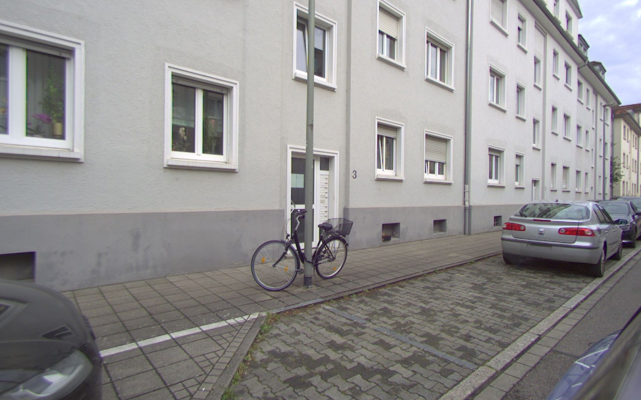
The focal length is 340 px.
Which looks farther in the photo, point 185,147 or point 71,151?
point 185,147

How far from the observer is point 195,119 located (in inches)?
232

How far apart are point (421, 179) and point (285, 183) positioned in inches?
197

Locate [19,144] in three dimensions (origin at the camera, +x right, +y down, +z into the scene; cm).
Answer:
(-395, -70, 436)

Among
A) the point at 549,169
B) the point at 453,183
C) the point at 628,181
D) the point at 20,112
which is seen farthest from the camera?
the point at 628,181

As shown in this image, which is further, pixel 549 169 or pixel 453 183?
pixel 549 169

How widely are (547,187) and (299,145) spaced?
16.5m

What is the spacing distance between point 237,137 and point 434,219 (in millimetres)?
7146

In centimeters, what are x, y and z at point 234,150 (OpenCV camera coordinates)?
(-159, -88, 621)

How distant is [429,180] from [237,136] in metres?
6.62

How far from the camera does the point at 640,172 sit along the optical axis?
152 feet

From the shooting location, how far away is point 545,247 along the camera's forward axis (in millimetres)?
6699

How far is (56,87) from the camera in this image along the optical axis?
15.7ft

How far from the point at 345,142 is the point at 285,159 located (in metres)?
1.90

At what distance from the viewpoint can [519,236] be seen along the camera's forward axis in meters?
6.96

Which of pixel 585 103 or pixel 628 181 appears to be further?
pixel 628 181

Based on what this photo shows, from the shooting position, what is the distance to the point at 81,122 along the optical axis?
4.62 meters

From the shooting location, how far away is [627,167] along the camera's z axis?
125ft

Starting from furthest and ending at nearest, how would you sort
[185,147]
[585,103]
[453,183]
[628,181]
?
[628,181], [585,103], [453,183], [185,147]

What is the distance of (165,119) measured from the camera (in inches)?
211

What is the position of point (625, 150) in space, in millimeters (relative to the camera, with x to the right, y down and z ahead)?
(33367, -5207, 37694)

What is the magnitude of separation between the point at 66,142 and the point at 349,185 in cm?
565

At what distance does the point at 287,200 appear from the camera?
7190 mm
